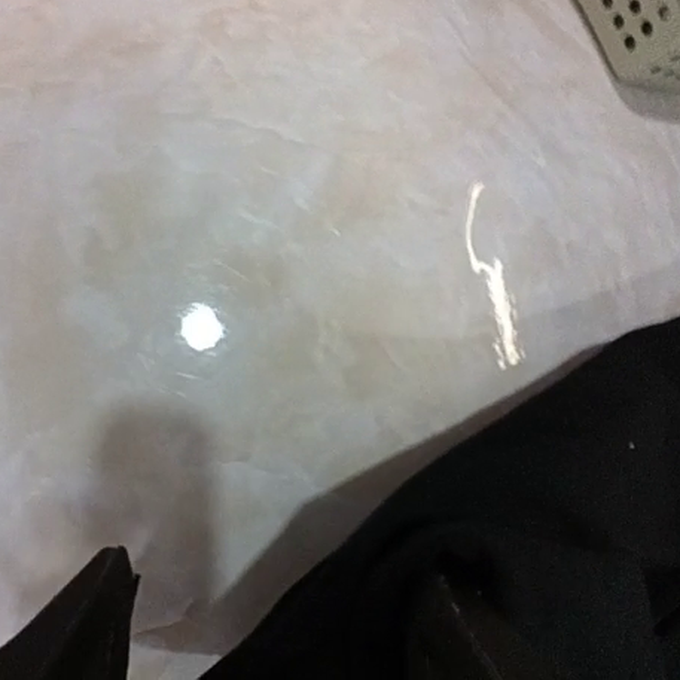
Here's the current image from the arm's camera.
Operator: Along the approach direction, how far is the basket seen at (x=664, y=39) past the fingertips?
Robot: To be level with the basket, the gripper must still advance 160 millimeters.
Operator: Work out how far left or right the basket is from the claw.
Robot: The left/right displacement of the basket relative to the tool tip is 204 millimeters right.
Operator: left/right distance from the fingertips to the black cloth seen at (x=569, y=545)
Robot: The left/right displacement of the black cloth seen at (x=569, y=545) relative to the tool tip is 71 millimeters right.
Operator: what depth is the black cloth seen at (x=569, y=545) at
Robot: In this image, the depth of the black cloth seen at (x=569, y=545) is roughly 96 millimeters.
